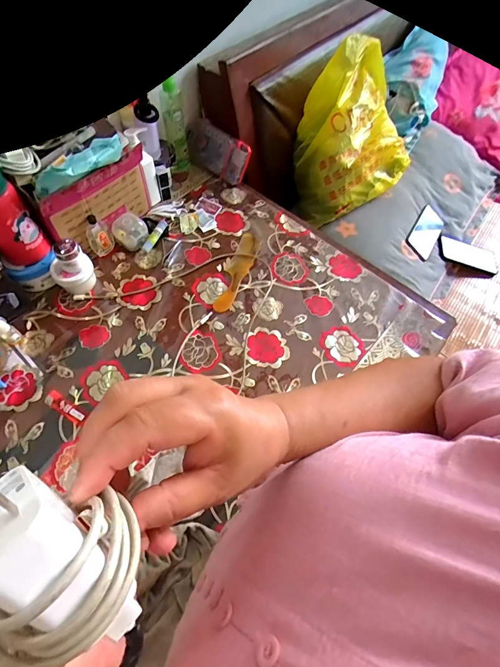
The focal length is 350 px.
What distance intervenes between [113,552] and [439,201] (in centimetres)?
105.7

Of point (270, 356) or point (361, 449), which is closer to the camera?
point (361, 449)

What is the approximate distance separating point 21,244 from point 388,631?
64.7 centimetres

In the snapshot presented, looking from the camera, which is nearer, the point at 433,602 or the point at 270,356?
the point at 433,602

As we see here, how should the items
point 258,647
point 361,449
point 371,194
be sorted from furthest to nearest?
point 371,194
point 361,449
point 258,647

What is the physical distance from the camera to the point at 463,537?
15.6cm

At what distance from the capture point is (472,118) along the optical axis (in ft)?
3.432

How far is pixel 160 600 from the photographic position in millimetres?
429

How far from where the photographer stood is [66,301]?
0.632 m

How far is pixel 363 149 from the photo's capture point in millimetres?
787

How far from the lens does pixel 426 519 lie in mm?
168

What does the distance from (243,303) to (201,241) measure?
6.72 inches

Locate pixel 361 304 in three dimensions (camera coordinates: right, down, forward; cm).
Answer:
(21.2, -5.5, 66.2)

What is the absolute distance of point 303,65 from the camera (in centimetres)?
73.6

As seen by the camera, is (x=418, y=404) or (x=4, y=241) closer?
(x=418, y=404)

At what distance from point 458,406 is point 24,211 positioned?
24.34 inches

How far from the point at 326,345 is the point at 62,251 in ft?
1.516

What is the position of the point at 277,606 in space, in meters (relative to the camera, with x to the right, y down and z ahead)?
(0.014, 0.139, 0.178)

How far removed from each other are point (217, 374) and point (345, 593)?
43.2cm

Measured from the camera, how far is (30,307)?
615 millimetres

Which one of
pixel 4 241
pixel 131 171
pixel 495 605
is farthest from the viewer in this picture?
pixel 131 171

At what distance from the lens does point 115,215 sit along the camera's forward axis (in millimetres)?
666

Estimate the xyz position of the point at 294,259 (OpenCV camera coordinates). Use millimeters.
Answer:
(90, -150, 703)
